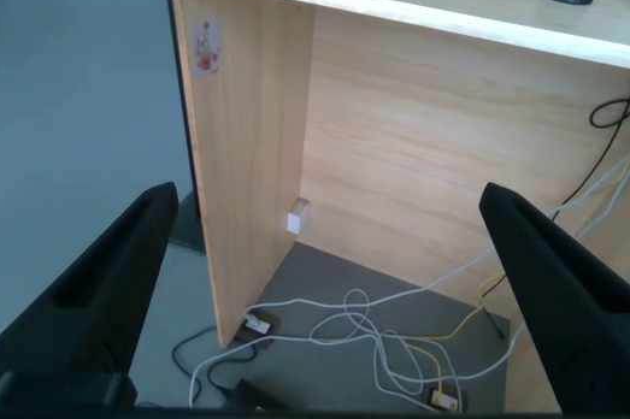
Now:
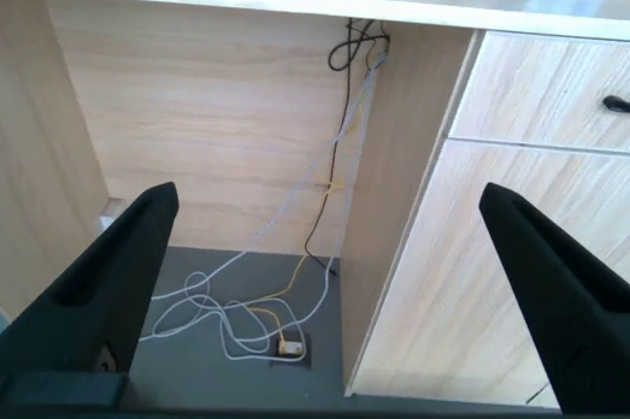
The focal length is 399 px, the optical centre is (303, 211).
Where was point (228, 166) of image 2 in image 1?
[425, 196]
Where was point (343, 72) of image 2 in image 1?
[606, 131]
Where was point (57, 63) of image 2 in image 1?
[305, 69]
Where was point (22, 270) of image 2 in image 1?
[234, 255]
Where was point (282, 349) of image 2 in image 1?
[435, 400]
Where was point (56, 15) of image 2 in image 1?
[319, 27]
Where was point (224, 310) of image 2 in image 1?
[381, 337]
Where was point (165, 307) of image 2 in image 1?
[324, 315]
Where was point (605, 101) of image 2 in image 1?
out of view
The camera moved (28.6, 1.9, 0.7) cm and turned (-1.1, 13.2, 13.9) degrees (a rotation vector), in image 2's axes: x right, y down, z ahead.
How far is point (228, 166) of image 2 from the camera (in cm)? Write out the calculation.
Match in image 1: (425, 196)
Lens distortion: small
With the camera's turn undone = (425, 196) rotated by (1.1, -13.2, -13.9) degrees = (323, 172)
Disparity in x = 323 - 228 = 95 px
Pixels from centre = 323 - 303 = 20 px
Depth = (focal length * move right - pixels from centre * move ahead) / disparity = (399 * 28.6 - 20 * 0.7) / 95 = (11411.4 - 14) / 95 = 11397.4 / 95 = 120.0 cm
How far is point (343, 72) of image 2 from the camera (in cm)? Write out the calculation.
Match in image 1: (606, 131)
Lens distortion: small
With the camera's turn undone = (606, 131) rotated by (1.1, -13.2, -13.9) degrees = (458, 81)
Disparity in x = 458 - 343 = 115 px
Pixels from centre = 458 - 303 = 155 px
Depth = (focal length * move right - pixels from centre * move ahead) / disparity = (399 * 28.6 - 155 * 0.7) / 115 = (11411.4 - 108.5) / 115 = 11302.9 / 115 = 98.3 cm
